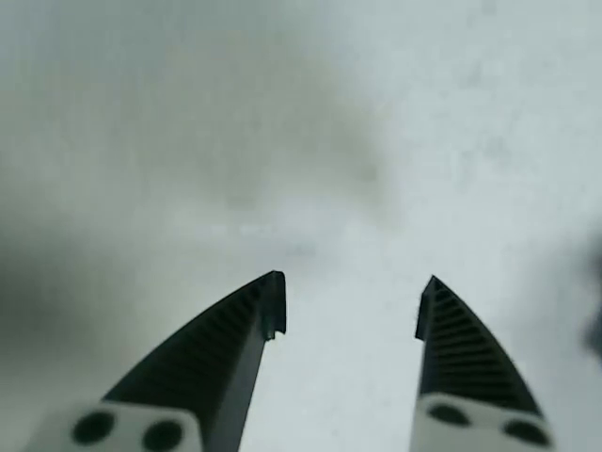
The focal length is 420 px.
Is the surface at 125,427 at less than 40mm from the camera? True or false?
false
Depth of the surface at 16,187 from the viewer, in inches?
5.3
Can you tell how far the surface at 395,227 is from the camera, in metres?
0.153
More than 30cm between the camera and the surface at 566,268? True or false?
false
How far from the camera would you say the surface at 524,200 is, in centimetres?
15.9
